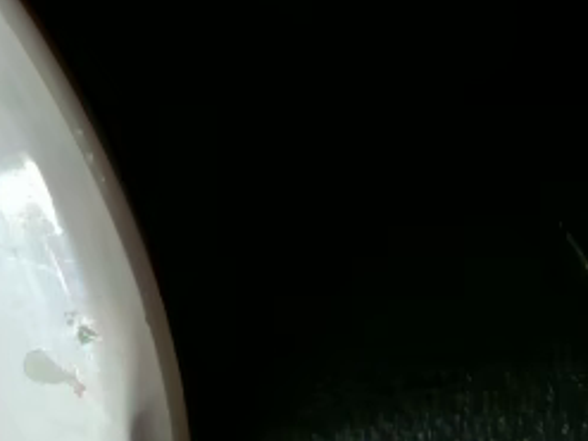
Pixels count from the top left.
For the log: distance between the point at column 24, row 132 and the point at column 120, row 251?
A) 4 cm B) 2 cm
-> B
For the log: distance between the point at column 44, row 268 and the point at column 144, row 368, in cm? Round it.
-> 2 cm
At what distance from the camera does the point at column 120, row 251 appear?
A) 9 cm B) 18 cm
-> A
